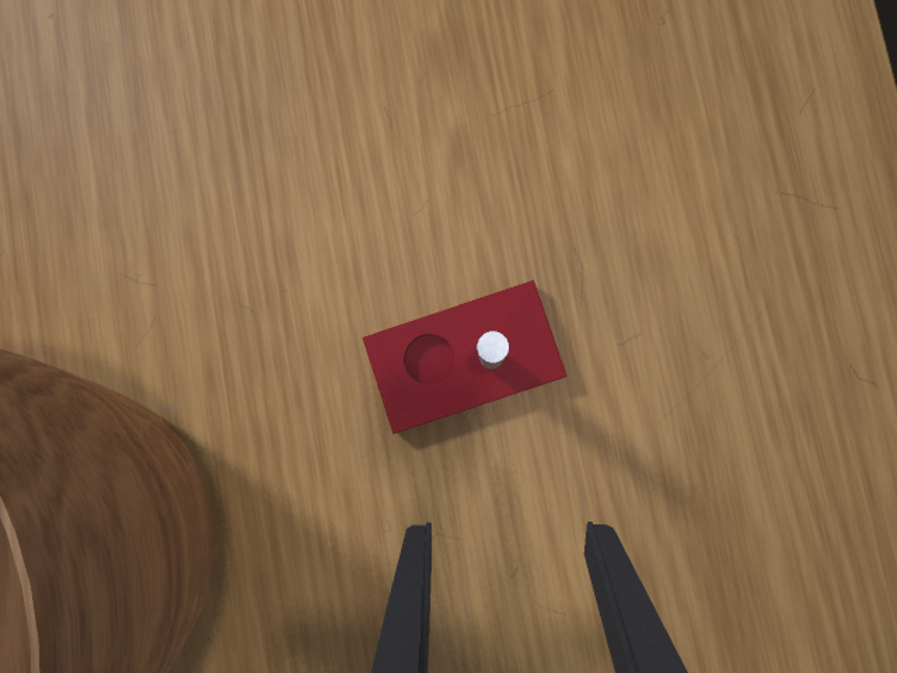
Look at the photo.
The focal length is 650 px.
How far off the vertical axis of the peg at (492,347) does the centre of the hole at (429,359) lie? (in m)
0.027 m

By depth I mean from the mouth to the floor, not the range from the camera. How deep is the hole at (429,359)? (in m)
0.006 m

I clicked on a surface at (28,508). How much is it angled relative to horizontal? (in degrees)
87°

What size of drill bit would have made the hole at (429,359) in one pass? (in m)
0.022 m

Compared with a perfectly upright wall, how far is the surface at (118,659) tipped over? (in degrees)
6°

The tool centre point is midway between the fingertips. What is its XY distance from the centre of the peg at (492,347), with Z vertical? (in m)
0.040 m

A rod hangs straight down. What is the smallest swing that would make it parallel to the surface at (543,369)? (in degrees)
90°

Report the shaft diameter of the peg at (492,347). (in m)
0.010 m

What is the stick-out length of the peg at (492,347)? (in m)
0.069 m

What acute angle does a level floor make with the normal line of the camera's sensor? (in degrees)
84°

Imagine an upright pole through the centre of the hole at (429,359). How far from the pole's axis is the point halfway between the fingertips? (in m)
0.048 m

